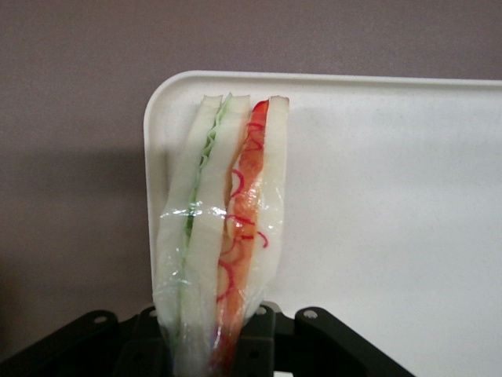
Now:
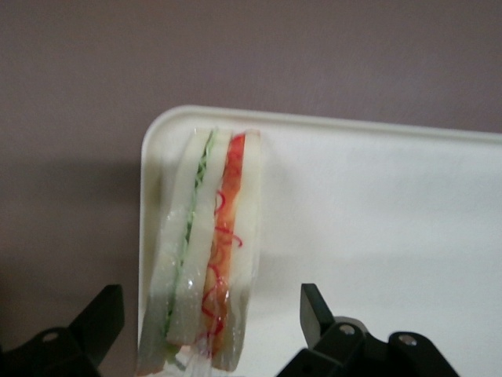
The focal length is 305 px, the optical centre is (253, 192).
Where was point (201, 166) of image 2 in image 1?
[210, 139]
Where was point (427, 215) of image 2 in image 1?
[460, 178]
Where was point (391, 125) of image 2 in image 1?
[418, 79]
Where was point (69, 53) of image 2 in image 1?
[52, 17]
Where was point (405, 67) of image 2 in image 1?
[434, 10]
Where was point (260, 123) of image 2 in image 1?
[272, 86]
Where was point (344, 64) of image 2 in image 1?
[364, 13]
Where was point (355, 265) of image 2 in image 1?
[383, 237]
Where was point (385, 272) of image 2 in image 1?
[416, 242]
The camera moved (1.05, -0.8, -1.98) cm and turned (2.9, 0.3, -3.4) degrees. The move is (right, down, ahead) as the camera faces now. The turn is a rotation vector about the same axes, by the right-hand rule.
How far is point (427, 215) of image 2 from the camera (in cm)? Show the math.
Same point in image 1: (460, 178)
Lens distortion: small
With the camera's turn undone = (460, 178) rotated by (-2.9, -0.3, 3.4) degrees = (458, 206)
Parallax in x = 458 - 427 = 31 px
Pixels from centre = 458 - 253 = 205 px
Depth = (focal length * move right - pixels from centre * move ahead) / parallax = (305 * 1.05 - 205 * (-1.98)) / 31 = (320.25 - (-405.9)) / 31 = 726.15 / 31 = 23.4 cm
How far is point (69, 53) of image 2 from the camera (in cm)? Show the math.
Same point in image 1: (52, 17)
Lens distortion: small
With the camera's turn undone = (52, 17) rotated by (-2.9, -0.3, 3.4) degrees = (65, 25)
Parallax in y = 25 - 53 = -28 px
Pixels from centre = 25 - 192 = -167 px
Depth = (focal length * move down - pixels from centre * move ahead) / parallax = (305 * (-0.8) - (-167) * (-1.98)) / (-28) = (-244 - 330.66) / (-28) = -574.66 / (-28) = 20.5 cm
